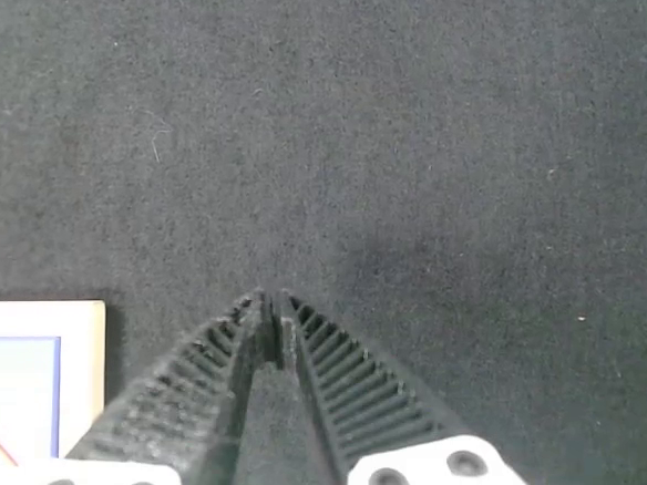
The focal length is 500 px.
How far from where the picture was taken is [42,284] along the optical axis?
0.159 meters

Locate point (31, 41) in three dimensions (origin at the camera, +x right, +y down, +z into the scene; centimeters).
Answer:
(-9.8, -6.8, 16.7)

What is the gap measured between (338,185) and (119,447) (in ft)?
0.336

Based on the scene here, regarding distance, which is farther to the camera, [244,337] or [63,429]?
[63,429]

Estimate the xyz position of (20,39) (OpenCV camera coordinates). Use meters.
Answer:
(-0.102, -0.069, 0.167)

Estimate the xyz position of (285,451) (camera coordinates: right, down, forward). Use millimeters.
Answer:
(-12, 64, 154)

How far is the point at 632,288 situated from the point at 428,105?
3.33 inches

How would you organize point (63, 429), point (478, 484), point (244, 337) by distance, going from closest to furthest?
point (478, 484) < point (244, 337) < point (63, 429)

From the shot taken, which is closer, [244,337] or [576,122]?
[244,337]

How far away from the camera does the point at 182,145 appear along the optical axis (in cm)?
16.3

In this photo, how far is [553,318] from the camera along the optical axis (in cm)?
15.7

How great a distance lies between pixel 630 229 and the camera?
0.160 m

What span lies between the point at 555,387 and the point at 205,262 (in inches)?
4.50

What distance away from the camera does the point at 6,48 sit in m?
0.167

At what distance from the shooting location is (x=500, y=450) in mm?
154

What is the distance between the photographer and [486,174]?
0.529ft

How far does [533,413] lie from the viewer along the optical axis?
0.155 meters

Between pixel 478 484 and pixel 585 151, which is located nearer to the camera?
pixel 478 484

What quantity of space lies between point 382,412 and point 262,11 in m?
0.135

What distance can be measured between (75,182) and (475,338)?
0.136 meters

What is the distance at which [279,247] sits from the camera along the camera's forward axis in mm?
159

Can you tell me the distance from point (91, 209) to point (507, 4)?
0.151 meters

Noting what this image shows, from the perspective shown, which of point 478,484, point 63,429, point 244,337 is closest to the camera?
point 478,484
